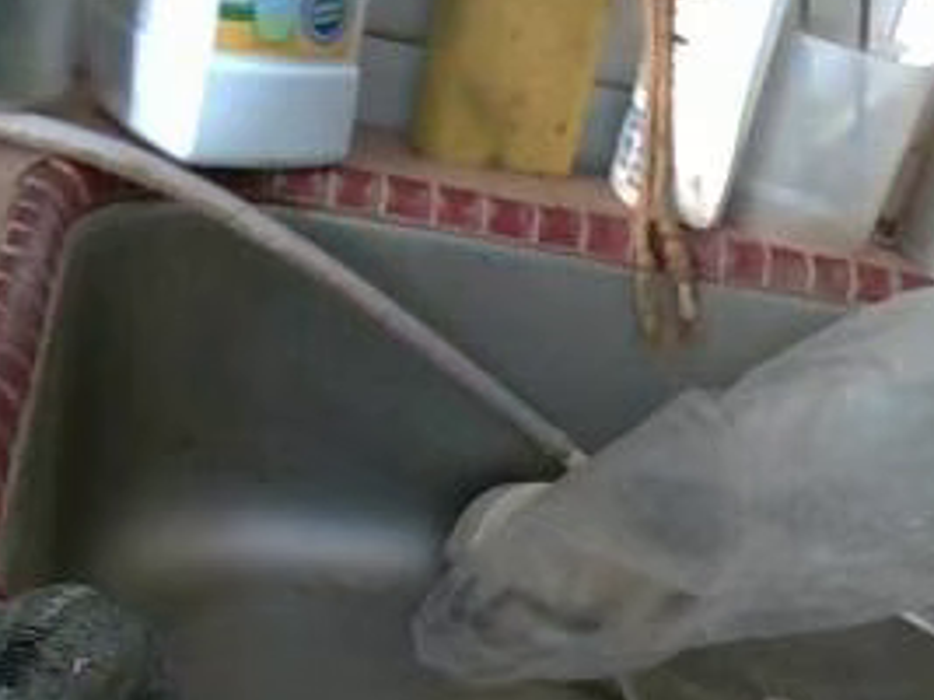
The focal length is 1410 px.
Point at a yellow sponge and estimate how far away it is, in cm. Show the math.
Pixel: (522, 5)
Edges: (433, 30), (594, 62)
Span in pixels = √((594 − 433)² + (62 − 30)²) = 164 px
Actual span ≈ 6.3 cm
Distance = focal length × actual span ÷ span in pixels = 1410 × 6.3 ÷ 164 = 54.2 cm
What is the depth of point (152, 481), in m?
0.520
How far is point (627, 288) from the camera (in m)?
0.540
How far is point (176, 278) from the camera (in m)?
0.481
